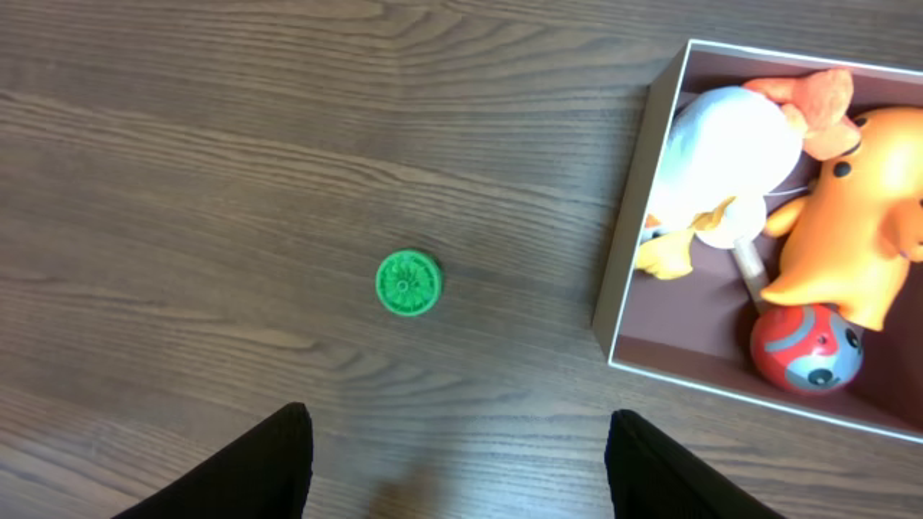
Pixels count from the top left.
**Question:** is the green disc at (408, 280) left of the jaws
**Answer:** yep

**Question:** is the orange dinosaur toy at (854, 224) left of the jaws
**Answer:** nope

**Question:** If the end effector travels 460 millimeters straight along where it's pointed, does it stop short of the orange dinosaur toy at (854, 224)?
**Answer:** nope

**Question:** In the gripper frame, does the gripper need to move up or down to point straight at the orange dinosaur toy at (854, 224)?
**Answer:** down

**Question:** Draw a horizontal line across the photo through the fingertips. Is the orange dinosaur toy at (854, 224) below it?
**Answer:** nope

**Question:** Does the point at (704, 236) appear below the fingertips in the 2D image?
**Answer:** nope

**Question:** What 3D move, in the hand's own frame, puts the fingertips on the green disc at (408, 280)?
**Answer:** 42 millimeters to the left; 99 millimeters down; 246 millimeters forward

